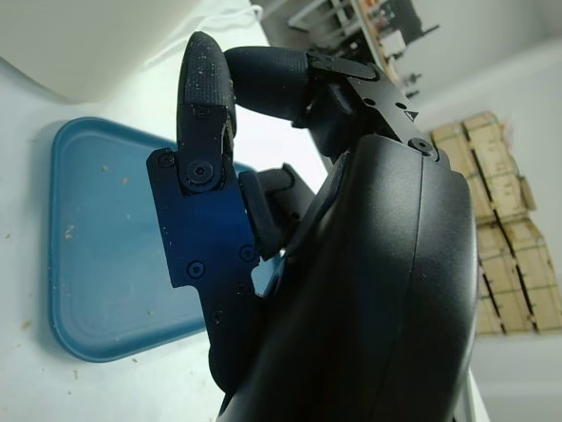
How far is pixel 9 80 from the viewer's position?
175 mm

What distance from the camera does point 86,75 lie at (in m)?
0.18

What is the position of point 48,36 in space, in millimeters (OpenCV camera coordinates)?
(-136, -102, 159)

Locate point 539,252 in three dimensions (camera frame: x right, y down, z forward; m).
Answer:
(2.062, 0.329, 2.300)

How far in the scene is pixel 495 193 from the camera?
2489mm

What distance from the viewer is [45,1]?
0.473 feet

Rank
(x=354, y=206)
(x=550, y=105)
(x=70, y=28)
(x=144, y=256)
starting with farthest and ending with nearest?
(x=550, y=105) > (x=144, y=256) > (x=70, y=28) > (x=354, y=206)

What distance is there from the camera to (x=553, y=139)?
7.839 ft

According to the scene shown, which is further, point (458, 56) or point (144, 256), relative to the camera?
point (458, 56)

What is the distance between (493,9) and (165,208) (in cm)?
375.4

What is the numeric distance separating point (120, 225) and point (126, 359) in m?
0.09

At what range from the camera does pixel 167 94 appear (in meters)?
0.28

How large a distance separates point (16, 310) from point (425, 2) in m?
3.66

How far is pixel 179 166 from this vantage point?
70mm

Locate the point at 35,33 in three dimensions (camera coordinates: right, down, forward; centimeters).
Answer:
(-14.4, -10.4, 15.8)

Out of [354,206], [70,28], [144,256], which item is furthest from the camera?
[144,256]

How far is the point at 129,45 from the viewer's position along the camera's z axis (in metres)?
0.17

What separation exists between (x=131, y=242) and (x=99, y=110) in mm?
107

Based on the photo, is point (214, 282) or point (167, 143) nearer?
point (214, 282)

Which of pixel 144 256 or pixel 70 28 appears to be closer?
pixel 70 28

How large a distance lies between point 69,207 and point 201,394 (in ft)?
0.58

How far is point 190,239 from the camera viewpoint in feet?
0.23

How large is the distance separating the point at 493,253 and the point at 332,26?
2453 millimetres
